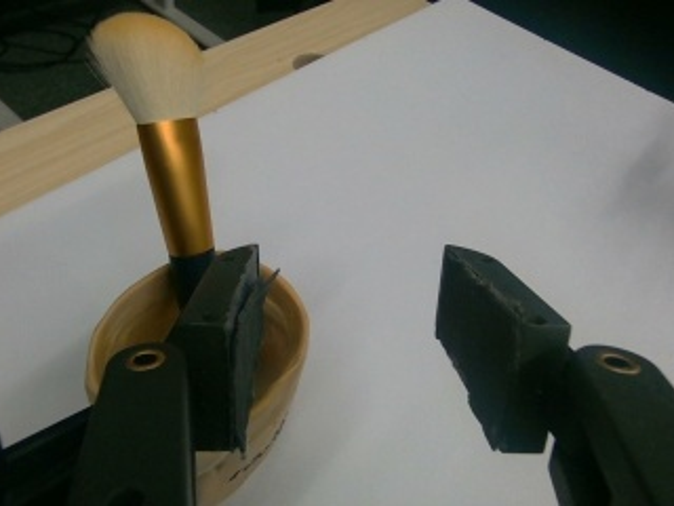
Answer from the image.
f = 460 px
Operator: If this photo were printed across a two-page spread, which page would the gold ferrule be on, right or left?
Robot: left
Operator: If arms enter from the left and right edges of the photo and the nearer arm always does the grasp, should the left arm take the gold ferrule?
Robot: yes
